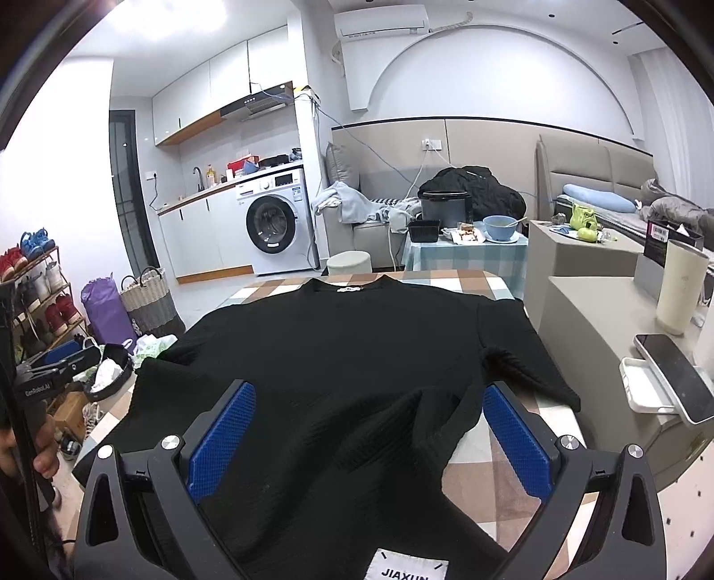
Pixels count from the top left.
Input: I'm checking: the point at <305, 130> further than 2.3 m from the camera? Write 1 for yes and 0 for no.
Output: 0
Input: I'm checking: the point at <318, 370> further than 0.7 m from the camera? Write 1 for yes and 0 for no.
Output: 0
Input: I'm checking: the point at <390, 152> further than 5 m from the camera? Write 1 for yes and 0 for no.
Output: 0
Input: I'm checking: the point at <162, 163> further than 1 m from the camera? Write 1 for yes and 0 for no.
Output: 1
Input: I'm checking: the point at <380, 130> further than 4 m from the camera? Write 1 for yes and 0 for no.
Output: 0
